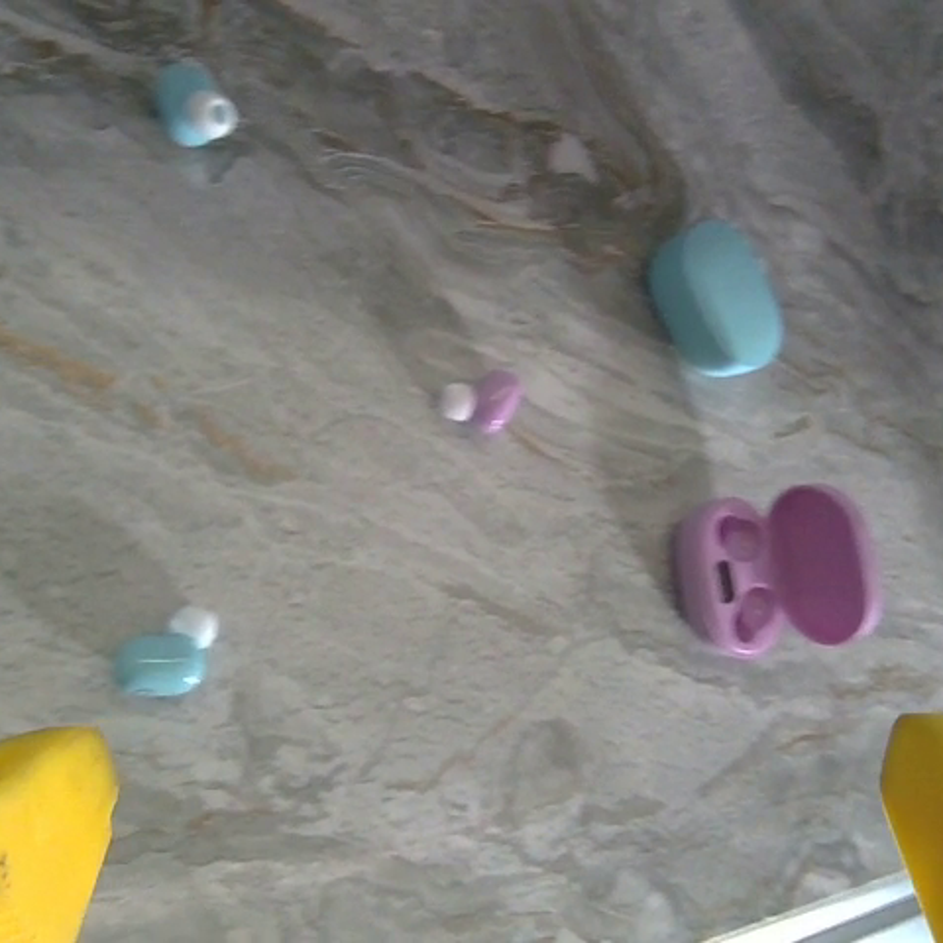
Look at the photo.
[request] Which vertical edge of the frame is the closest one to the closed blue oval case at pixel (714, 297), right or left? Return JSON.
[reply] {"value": "right"}
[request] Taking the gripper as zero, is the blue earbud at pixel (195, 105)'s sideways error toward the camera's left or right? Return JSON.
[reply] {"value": "left"}
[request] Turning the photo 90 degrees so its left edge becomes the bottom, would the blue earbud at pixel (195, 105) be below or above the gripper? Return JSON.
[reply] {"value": "below"}
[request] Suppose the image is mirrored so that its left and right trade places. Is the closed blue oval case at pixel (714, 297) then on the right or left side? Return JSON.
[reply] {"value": "left"}
